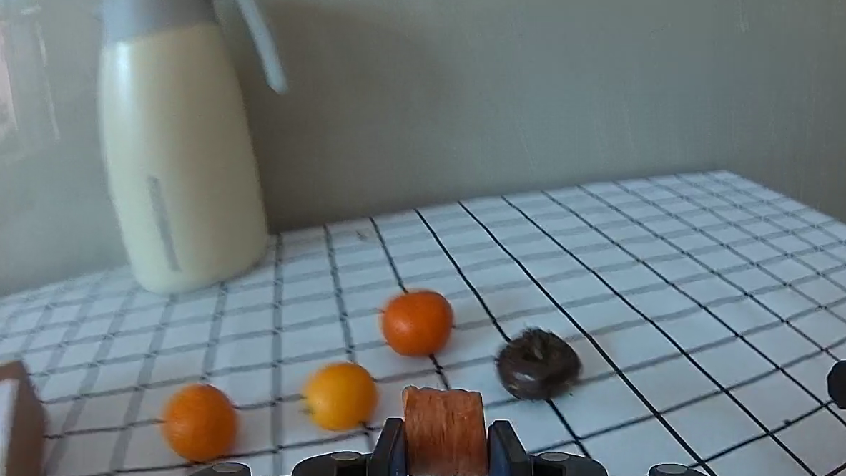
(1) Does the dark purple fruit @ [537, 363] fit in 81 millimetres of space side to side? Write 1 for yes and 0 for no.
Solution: 1
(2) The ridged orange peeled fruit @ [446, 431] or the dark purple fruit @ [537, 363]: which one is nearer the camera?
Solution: The ridged orange peeled fruit is closest.
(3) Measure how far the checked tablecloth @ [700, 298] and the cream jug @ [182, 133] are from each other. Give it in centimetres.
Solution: Straight line: 41.2 centimetres.
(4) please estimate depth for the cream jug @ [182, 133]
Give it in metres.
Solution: About 0.364 metres from the camera.
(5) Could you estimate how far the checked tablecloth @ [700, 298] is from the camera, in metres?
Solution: 0.363 metres.
